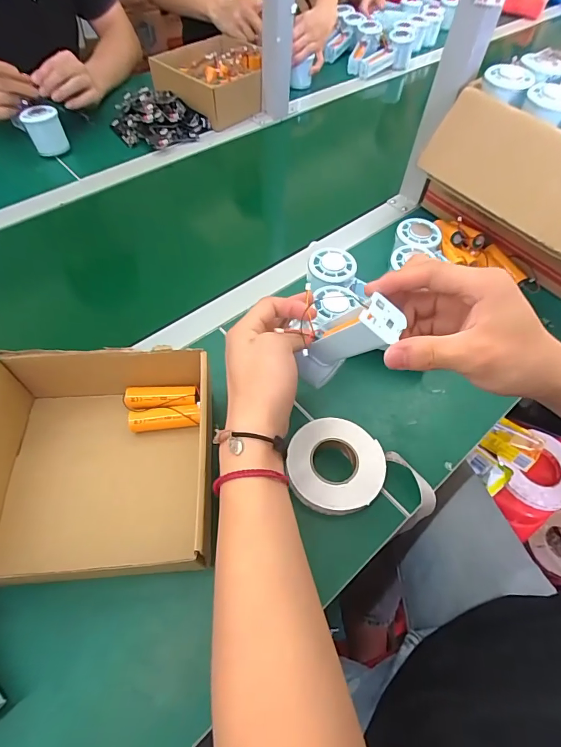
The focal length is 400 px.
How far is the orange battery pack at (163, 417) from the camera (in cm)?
41.0
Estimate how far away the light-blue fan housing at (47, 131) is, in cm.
68.6
